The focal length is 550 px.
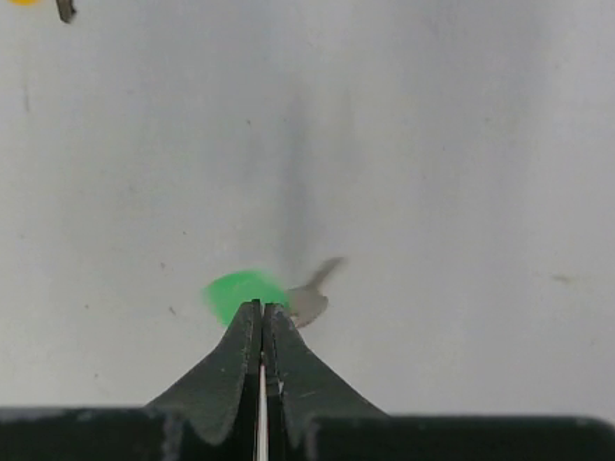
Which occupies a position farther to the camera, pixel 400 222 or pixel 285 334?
pixel 400 222

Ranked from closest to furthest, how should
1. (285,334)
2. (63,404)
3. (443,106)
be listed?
(285,334) → (443,106) → (63,404)

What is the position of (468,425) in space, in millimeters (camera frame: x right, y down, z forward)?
(10, 12, 34)

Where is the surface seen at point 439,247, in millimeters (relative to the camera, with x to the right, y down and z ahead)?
(55, 7, 233)

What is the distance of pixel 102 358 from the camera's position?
0.248 meters

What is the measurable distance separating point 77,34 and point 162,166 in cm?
6.7

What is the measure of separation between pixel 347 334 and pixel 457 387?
0.177ft

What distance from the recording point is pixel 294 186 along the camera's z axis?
0.232m

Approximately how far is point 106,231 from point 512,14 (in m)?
0.189

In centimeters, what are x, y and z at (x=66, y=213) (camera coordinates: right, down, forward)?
(-10.8, -0.8, 23.8)

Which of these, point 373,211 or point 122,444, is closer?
point 122,444

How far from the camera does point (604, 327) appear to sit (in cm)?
23.4

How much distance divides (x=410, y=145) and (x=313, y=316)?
8.3 cm

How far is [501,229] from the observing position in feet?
0.756

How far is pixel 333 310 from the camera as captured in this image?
0.239 metres

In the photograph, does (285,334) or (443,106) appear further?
(443,106)

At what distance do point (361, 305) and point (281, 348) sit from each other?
5.28 inches

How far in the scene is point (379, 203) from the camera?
0.759 ft

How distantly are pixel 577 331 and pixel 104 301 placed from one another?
20.7 cm

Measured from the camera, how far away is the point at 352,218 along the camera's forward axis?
0.233 m

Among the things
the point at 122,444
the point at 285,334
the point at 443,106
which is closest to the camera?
the point at 122,444

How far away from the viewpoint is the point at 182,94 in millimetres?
230

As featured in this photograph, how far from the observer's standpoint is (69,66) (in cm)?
23.1
